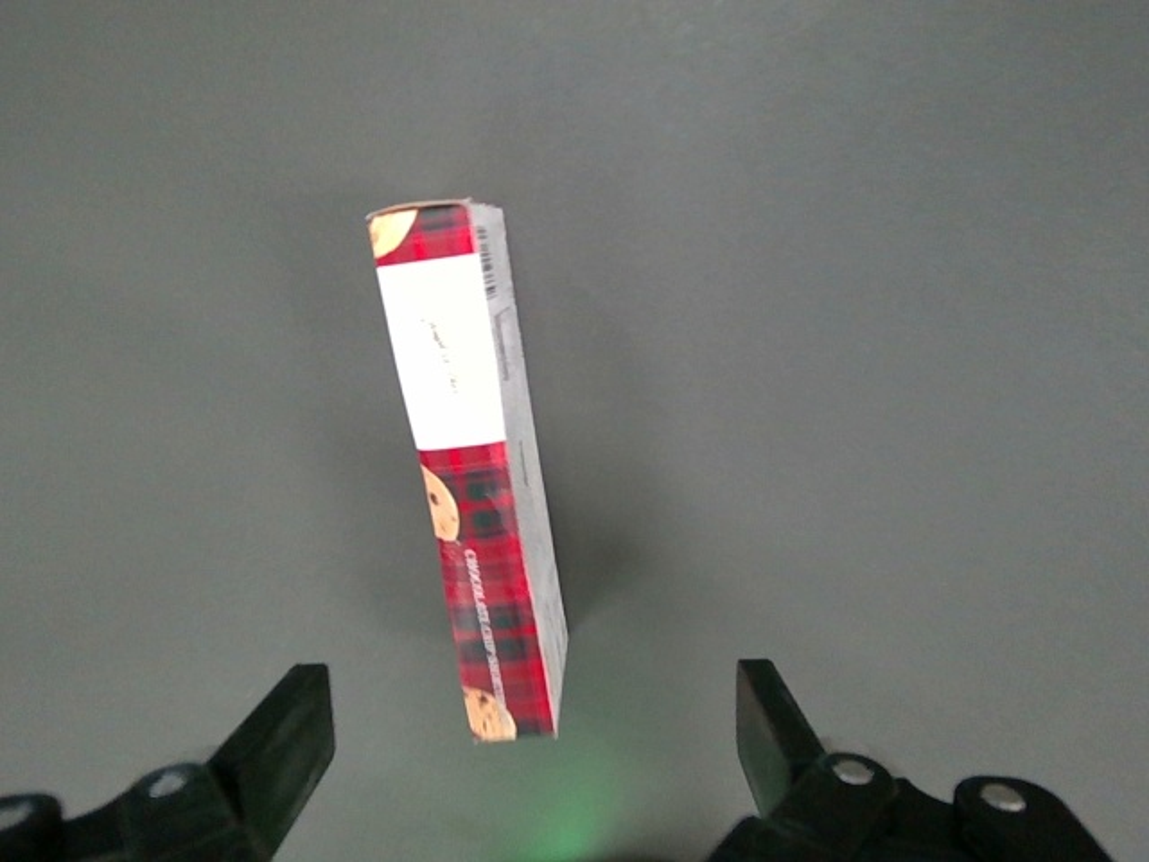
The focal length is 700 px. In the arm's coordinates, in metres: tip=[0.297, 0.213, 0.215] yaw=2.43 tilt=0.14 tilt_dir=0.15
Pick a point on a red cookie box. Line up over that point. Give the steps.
Red cookie box: pixel (471, 476)
Where the gripper would land: (593, 423)
Offset right in the picture: about -0.045 m
Offset up in the picture: about 0.001 m
Picture right, in the arm's axes = (cos(yaw), sin(yaw)) = (cos(2.43), sin(2.43)) = (-0.757, 0.653)
Picture up, in the arm's axes = (-sin(yaw), cos(yaw)) = (-0.653, -0.757)
Move = offset right * picture right + offset up * picture up = -0.045 * (-0.757, 0.653) + 0.001 * (-0.653, -0.757) = (0.033, -0.030) m
Goal = tip + move = (0.297, 0.213) + (0.033, -0.030) = (0.330, 0.183) m
Distance to move = sqrt(0.033^2 + (-0.030)^2) = 0.045 m
Lined up already (within 0.02 m)? 0.045 >= 0.02, so no
